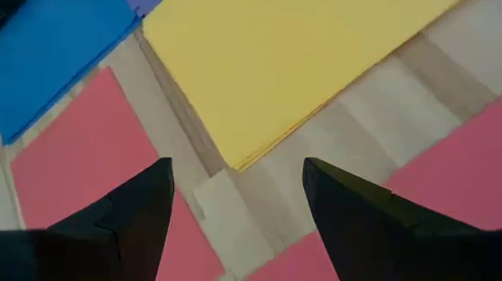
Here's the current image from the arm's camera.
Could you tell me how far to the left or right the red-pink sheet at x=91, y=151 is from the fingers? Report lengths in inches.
7.0 in left
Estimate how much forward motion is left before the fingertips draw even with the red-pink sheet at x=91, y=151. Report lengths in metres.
0.248 m
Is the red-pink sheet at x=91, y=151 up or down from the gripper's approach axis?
down
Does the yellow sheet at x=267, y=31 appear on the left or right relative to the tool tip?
right
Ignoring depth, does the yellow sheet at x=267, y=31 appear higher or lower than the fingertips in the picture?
higher
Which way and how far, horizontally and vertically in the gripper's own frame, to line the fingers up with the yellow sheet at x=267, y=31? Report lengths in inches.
1.7 in right, 1.6 in up
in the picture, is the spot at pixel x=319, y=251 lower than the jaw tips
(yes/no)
yes
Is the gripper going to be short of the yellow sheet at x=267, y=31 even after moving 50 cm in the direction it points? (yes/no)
no
